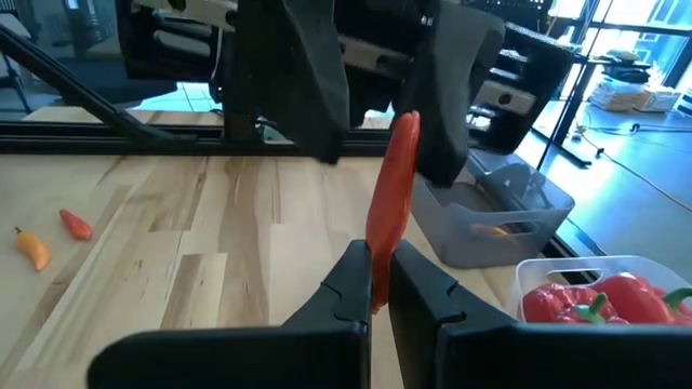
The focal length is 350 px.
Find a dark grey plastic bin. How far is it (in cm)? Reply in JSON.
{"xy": [503, 198], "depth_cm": 48.8}
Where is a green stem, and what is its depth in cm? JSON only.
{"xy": [674, 298], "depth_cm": 25.1}
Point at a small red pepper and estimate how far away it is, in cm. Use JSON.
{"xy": [556, 303], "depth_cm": 24.3}
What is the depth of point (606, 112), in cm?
405.3
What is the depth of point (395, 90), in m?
0.16
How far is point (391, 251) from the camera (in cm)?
9.3
